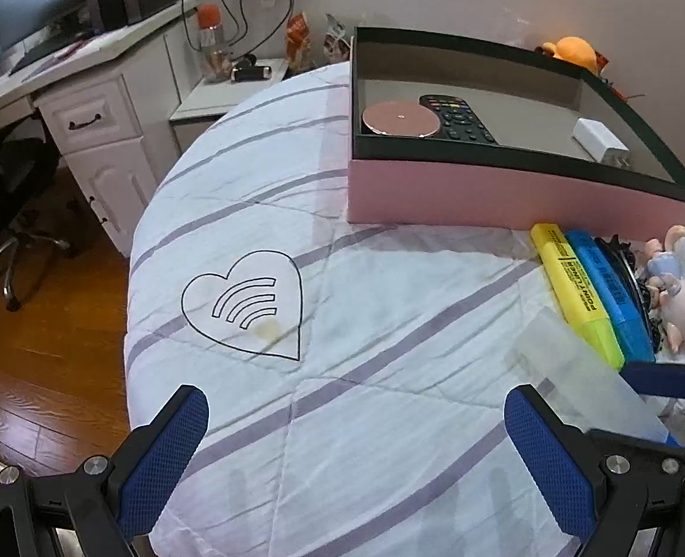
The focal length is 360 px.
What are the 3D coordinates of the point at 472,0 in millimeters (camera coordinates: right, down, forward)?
(405, -890, 838)

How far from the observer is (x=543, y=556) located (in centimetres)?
9.8

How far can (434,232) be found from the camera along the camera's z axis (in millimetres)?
205

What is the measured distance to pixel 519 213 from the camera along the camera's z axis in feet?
0.654

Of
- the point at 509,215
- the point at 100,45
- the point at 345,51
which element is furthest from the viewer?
the point at 345,51

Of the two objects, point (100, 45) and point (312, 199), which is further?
point (100, 45)

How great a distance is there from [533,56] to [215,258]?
1.264 ft

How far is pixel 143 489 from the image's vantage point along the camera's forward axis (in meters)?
0.065

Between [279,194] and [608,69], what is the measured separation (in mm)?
1471

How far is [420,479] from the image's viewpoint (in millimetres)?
125

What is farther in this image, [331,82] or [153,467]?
[331,82]

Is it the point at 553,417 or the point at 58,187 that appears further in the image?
the point at 58,187

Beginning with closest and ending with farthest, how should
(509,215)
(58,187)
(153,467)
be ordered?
(153,467), (509,215), (58,187)

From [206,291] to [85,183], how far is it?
38.13 inches

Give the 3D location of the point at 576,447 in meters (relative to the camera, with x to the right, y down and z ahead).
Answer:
(0.057, 0.041, 0.067)

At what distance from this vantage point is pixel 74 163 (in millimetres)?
751

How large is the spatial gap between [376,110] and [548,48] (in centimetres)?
115.0

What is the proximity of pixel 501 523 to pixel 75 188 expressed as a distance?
1.913m

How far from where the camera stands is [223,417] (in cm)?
14.0

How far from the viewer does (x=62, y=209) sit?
1.271 m

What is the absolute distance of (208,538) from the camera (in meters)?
0.110

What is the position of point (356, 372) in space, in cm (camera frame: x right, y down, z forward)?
(0.6, 4.1, 15.4)

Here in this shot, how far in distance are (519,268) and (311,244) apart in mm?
120
